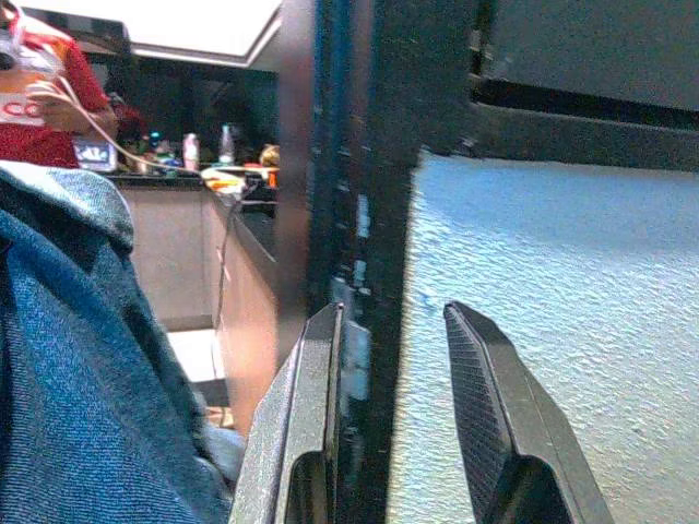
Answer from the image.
Let me know the depth of the point at (481,149). Measure in millimetres. Roughly is fine.
Answer: 198
Let me know the depth of the point at (502,103). Measure in millimetres. Roughly is fine.
Answer: 204
Let me know the depth of the point at (535,324). Measure in millimetres. Roughly is fine.
Answer: 239
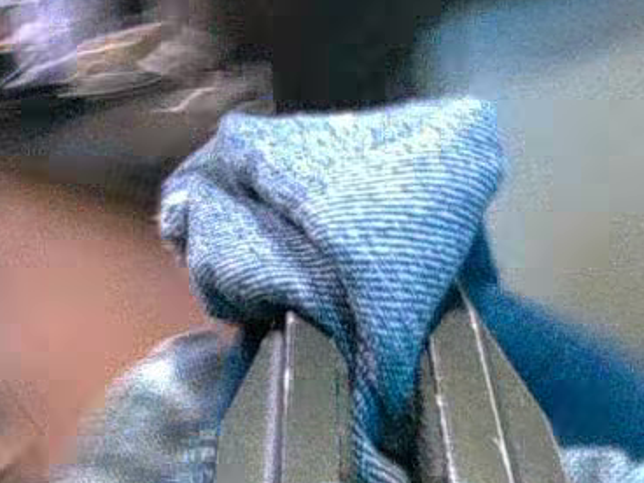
Let me know the depth of the point at (391,196). Measure in millimetres. Roughly is fine.
Answer: 86
Let me know the depth of the point at (223,256). Measure in millimetres. Roughly is fine.
Answer: 92
Let me know the depth of the point at (373,179). Measure in millimetres. Roughly is fine.
Answer: 88
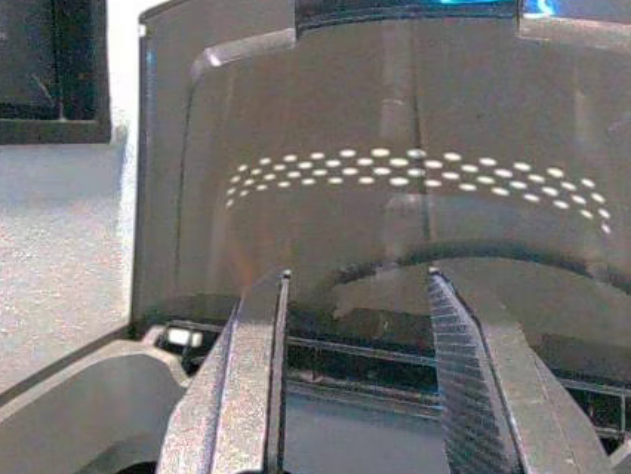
Let me know the depth of the point at (76,353). Measure in millimetres. Roughly is fine.
Answer: 418
Let me know the depth of the point at (609,168). Measure in millimetres. Roughly is fine.
Answer: 375
Let me know the depth of the point at (289,108). Measure in millimetres. Roughly is fine.
Answer: 444
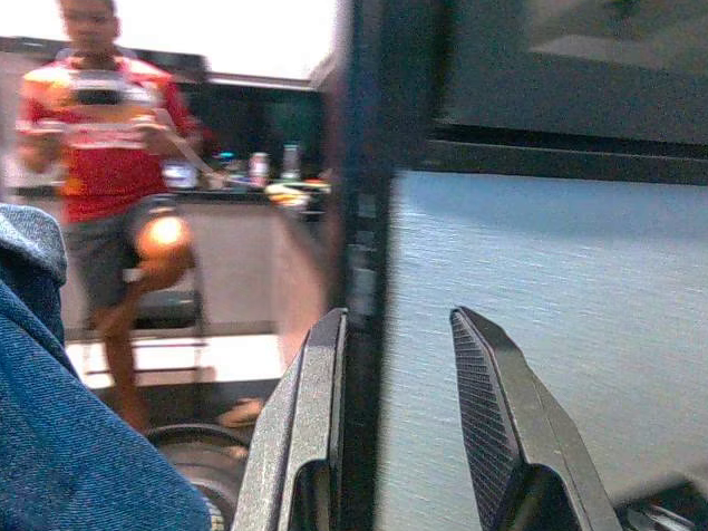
Let me know the depth of the point at (602,140). Measure in millimetres. Roughly is fine.
Answer: 349
Let me know the depth of the point at (646,386). Measure in millimetres. Roughly is fine.
Answer: 406
Let me know the depth of the point at (418,245). Measure in millimetres. Roughly is fine.
Answer: 320
